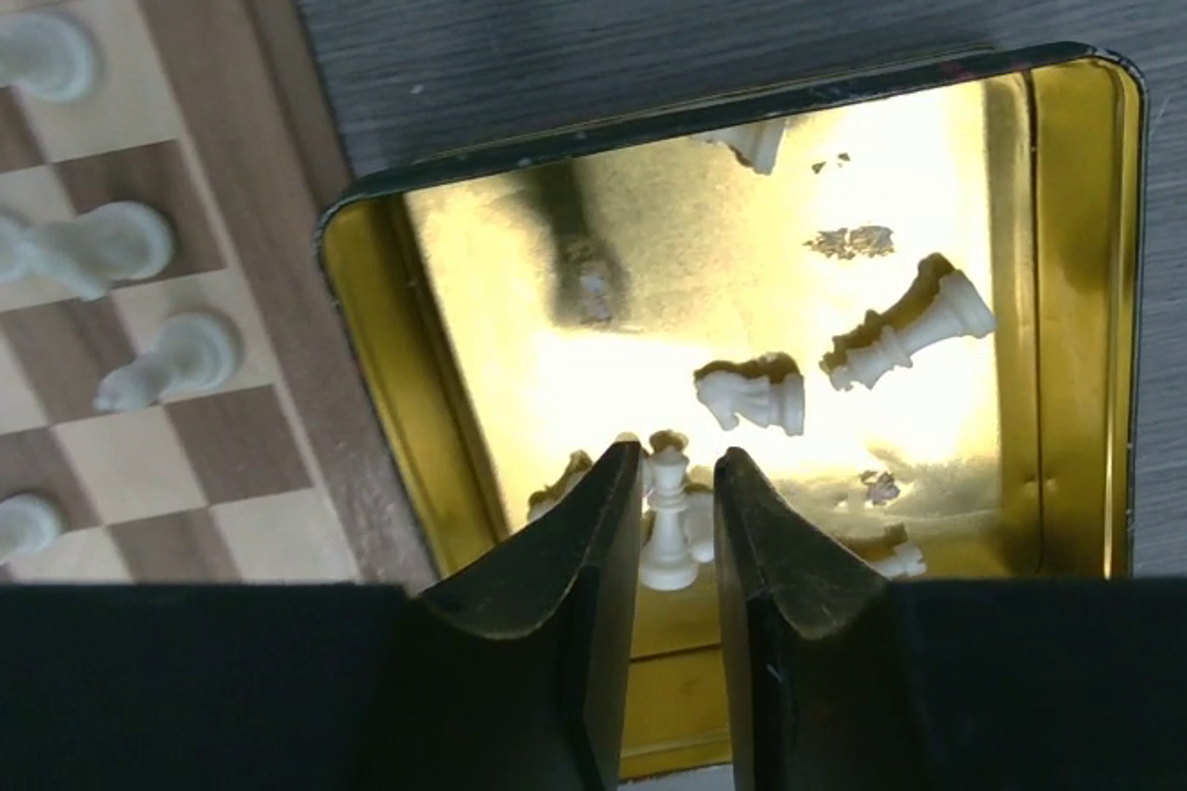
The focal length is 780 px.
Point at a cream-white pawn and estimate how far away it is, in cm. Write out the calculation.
Pixel: (103, 248)
Edge pixels: (35, 272), (171, 228)
Apparent size = √((171 - 35)² + (272 - 228)²) = 143 px
Physical size ≈ 2.9 cm
Depth = focal length · physical size / apparent size = 780 · 2.9 / 143 = 15.8 cm
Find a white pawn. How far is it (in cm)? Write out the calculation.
Pixel: (192, 359)
Edge pixels: (105, 376), (238, 339)
Apparent size = √((238 - 105)² + (376 - 339)²) = 138 px
Physical size ≈ 3.0 cm
Depth = focal length · physical size / apparent size = 780 · 3.0 / 138 = 17.0 cm
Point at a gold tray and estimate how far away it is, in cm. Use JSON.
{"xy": [974, 149], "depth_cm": 20.3}
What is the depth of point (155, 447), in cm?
20.1
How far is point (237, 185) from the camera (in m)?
0.179
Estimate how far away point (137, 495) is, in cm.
20.6
